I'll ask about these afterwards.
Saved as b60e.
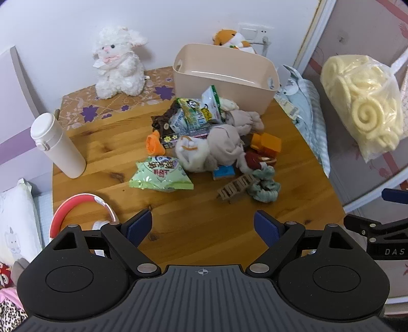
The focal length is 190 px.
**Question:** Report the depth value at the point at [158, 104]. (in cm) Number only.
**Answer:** 53.6

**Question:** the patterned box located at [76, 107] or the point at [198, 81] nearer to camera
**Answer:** point at [198, 81]

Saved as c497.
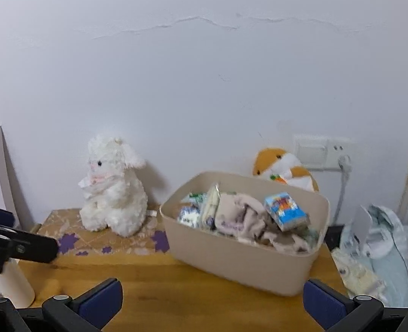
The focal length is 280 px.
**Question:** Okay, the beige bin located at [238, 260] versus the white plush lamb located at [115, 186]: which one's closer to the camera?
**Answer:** beige bin

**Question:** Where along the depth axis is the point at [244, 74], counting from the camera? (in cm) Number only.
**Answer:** 61.0

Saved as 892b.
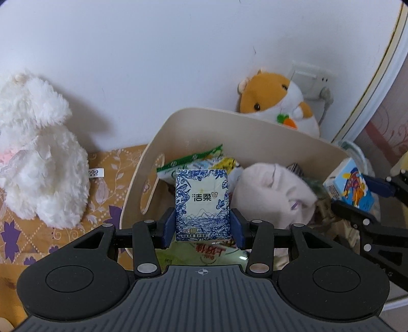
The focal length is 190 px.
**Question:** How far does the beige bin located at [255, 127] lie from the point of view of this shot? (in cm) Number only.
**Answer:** 25.7

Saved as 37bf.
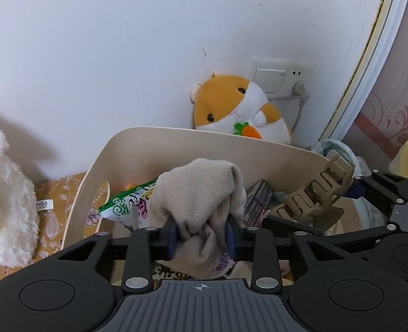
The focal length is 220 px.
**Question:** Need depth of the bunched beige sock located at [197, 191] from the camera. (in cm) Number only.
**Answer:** 12.6

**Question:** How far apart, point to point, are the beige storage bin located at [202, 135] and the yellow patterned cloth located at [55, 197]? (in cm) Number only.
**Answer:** 26.2

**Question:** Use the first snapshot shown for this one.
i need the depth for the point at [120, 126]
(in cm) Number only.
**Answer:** 48.8

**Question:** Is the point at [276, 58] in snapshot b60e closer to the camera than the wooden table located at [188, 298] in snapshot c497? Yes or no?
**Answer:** no

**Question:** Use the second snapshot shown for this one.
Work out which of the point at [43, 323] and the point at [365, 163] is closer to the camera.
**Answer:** point at [43, 323]

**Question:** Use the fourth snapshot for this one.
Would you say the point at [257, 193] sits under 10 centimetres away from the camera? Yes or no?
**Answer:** no

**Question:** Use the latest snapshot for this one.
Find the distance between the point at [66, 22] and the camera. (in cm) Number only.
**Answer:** 17.4

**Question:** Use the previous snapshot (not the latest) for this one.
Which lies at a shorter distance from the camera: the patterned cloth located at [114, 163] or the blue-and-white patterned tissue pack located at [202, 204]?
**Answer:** blue-and-white patterned tissue pack

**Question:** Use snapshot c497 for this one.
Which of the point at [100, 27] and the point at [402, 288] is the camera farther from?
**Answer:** point at [100, 27]

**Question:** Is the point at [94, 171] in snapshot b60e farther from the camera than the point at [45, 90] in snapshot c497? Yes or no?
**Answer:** no

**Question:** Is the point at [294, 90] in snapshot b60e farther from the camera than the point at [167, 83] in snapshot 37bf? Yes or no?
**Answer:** yes

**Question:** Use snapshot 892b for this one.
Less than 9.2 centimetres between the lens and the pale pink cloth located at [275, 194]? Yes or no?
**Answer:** no

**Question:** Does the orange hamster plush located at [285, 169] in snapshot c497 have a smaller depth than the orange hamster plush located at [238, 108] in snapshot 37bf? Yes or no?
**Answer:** no

